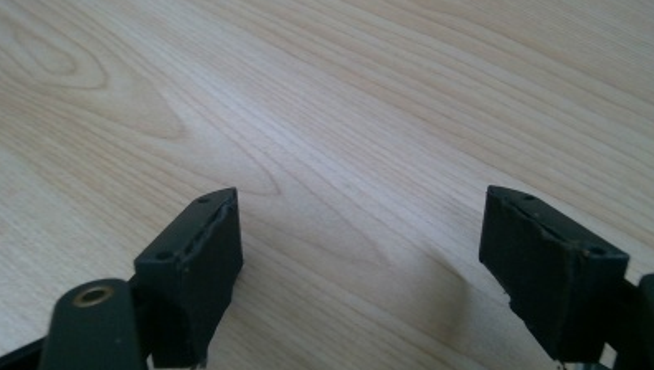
Find the distance between the spot at (x=156, y=322) and the camera. In cm, please.
6.2 cm

Find the distance between the spot at (x=22, y=166) and the camera. In cm, please.
11.2 cm

Find the distance between the spot at (x=172, y=20) and the camera. In cm, please.
15.0 cm

